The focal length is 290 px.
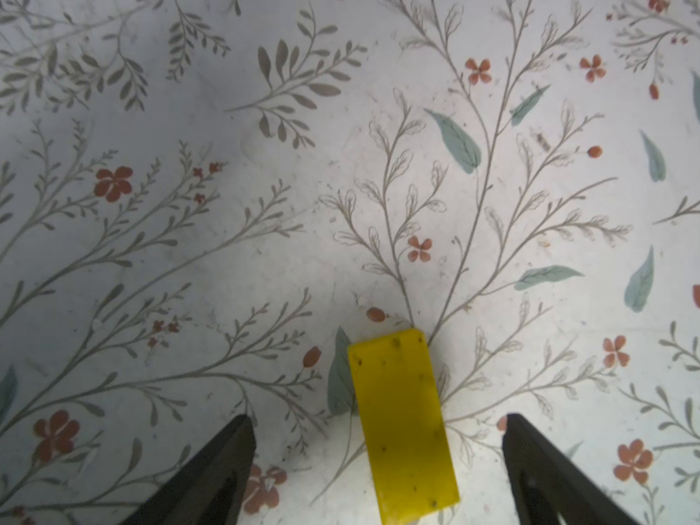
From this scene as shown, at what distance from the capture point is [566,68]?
0.455 ft

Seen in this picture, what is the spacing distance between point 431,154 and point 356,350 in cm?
8.7

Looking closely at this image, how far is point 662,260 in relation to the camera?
13.1cm

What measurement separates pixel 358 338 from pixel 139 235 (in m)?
0.10

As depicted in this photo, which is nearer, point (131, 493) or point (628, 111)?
point (131, 493)

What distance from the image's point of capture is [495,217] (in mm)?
130

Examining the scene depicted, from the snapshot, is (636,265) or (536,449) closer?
(536,449)

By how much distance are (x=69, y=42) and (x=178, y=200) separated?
76mm

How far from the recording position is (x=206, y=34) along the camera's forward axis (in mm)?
134

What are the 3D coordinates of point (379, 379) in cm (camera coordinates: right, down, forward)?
(1.1, 4.0, 10.8)

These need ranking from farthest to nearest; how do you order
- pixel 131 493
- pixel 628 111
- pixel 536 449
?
pixel 628 111 > pixel 131 493 > pixel 536 449

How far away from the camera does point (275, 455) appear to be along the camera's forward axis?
0.12m

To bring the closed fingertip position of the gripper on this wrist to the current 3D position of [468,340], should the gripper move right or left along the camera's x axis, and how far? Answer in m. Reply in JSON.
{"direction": "right", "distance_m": 0.043}

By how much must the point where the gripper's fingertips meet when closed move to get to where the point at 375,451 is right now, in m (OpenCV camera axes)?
(0.001, 0.014, 0.011)

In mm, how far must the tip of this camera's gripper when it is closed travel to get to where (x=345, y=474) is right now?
40

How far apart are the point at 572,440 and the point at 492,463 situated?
3.8cm

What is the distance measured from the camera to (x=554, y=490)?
0.06 meters

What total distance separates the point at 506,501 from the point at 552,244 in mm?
108

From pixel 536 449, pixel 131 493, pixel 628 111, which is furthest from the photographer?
pixel 628 111

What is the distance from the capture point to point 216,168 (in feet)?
0.42

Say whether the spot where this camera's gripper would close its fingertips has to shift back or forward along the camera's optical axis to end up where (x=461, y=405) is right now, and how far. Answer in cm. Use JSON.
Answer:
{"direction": "forward", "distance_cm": 2.8}

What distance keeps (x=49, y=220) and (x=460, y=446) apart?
18.5cm

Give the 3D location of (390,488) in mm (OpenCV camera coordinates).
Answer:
(15, 76, 105)

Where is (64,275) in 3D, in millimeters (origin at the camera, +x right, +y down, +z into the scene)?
(-108, 5, 123)

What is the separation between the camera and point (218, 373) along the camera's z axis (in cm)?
12.1

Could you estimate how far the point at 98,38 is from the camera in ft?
0.43

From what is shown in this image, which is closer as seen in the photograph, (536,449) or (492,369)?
(536,449)
